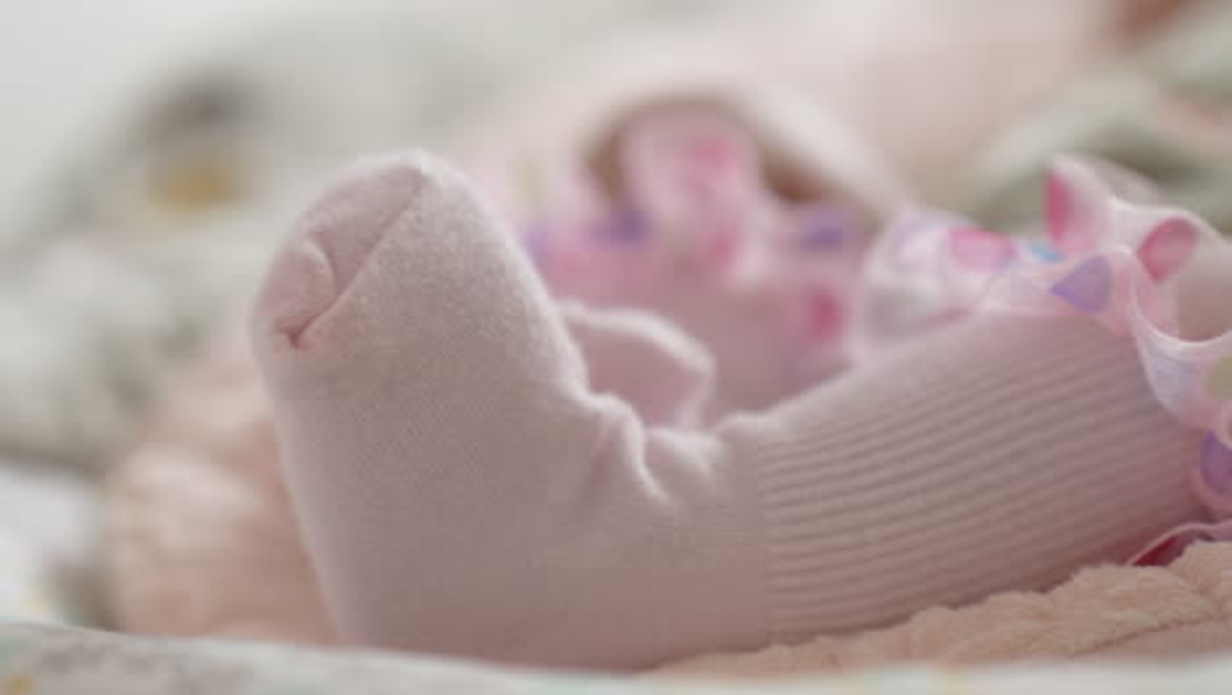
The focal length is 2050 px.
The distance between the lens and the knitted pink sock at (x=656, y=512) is 29.7 centimeters.
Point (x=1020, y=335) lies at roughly 31.1 centimeters from the camera.
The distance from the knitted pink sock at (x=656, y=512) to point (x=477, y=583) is 2.8 centimeters.
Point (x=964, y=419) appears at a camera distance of 30.2 centimeters.
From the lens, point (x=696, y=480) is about 30.2 centimeters away.
